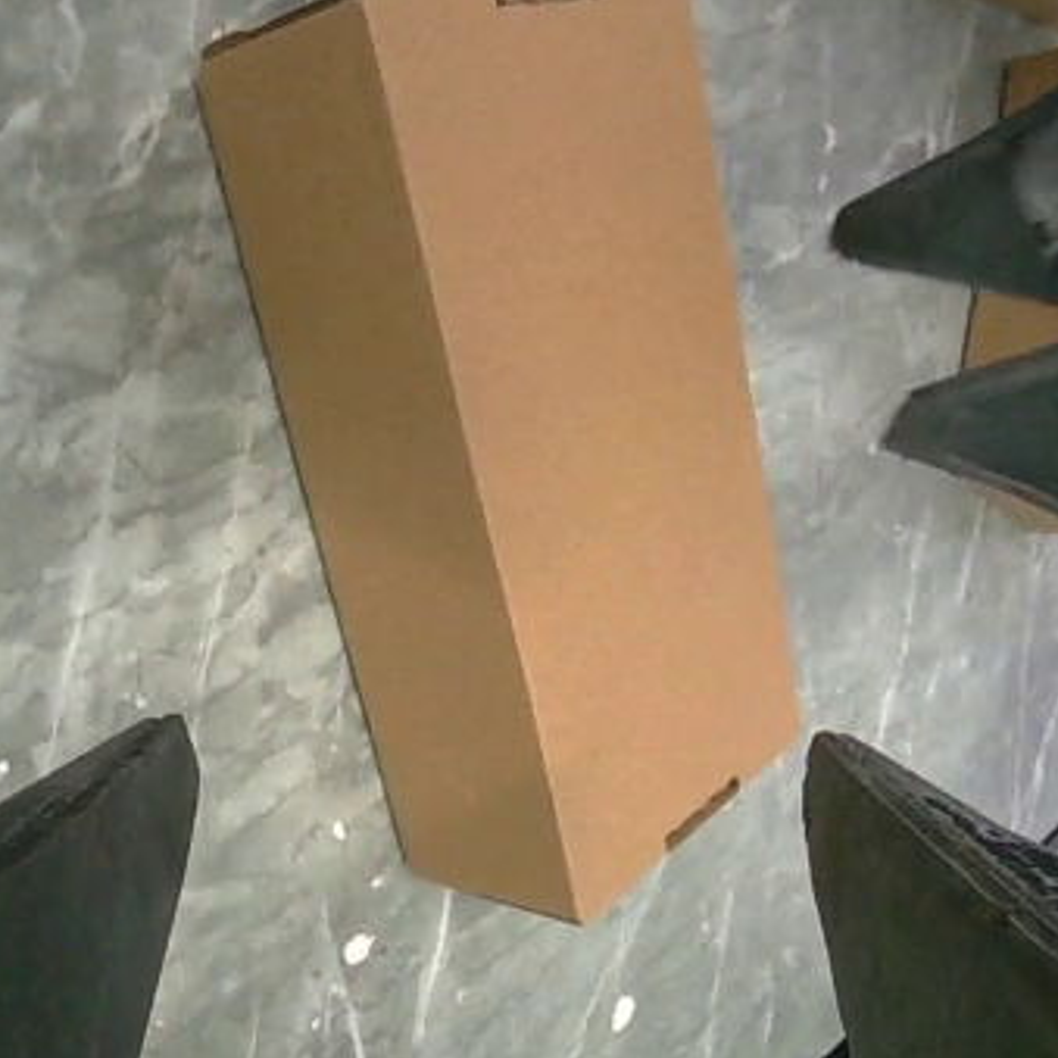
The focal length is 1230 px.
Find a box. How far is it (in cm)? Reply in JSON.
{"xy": [472, 170], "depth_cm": 21.7}
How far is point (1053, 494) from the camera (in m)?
0.27
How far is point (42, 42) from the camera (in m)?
0.21
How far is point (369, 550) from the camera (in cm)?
24.9
